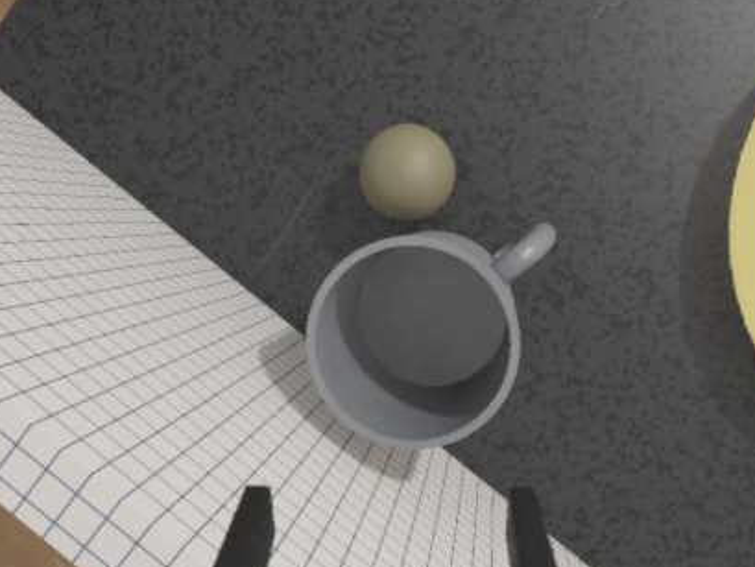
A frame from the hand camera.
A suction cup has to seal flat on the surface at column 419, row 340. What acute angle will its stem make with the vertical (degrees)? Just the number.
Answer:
0
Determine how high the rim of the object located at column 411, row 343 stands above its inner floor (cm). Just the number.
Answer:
9.1
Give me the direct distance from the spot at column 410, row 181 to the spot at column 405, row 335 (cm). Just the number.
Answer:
7.9
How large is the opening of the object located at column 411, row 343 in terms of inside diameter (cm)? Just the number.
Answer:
7.0
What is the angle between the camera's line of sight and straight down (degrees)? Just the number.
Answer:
10
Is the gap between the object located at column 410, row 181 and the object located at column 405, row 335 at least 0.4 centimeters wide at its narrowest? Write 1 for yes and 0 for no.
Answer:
1
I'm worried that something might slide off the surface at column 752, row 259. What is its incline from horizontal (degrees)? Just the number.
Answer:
28
